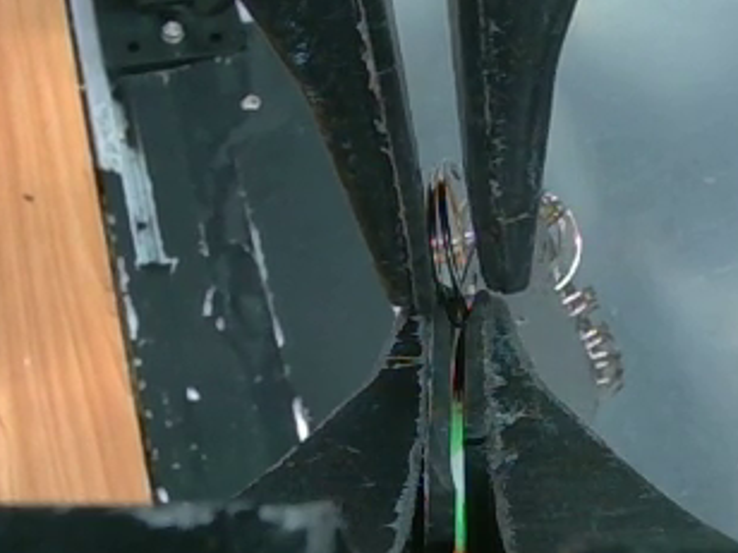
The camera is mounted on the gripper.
Please tell me the depth of the surface at (705, 496) as seen from the camera. In mm, please. Use a full sentence.
Answer:
The photo places the surface at (705, 496) at a depth of 465 mm.
Which one is closer up, the surface at (422, 396) or the surface at (173, 384)? Use a full sentence.
Answer:
The nearer to the camera, of the surface at (422, 396) and the surface at (173, 384), is the surface at (422, 396).
How far back from the lens is the surface at (149, 123)? In mm, please. Use a full sentence.
Answer:
Relative to the camera, the surface at (149, 123) sits at a depth of 507 mm.
